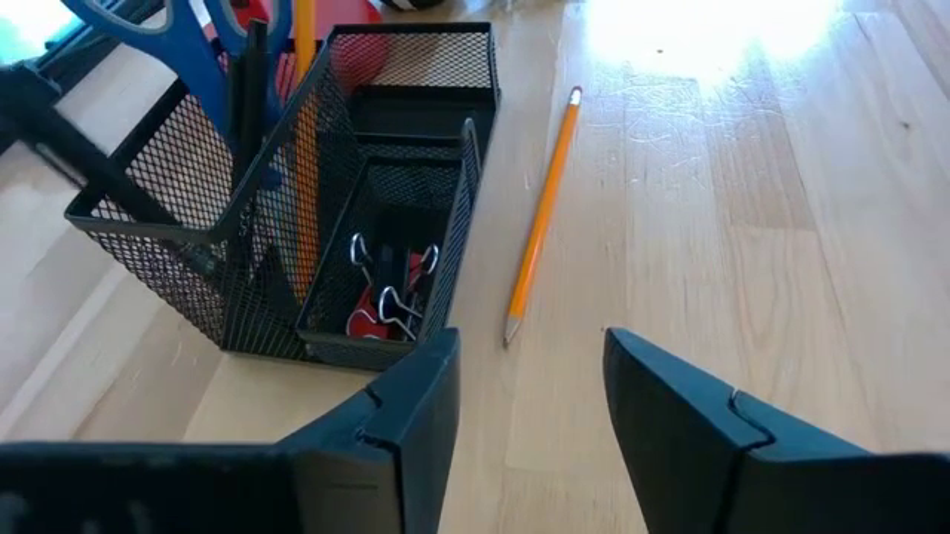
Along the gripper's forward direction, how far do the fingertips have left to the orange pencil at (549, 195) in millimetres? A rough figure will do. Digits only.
167

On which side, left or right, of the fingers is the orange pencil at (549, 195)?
right

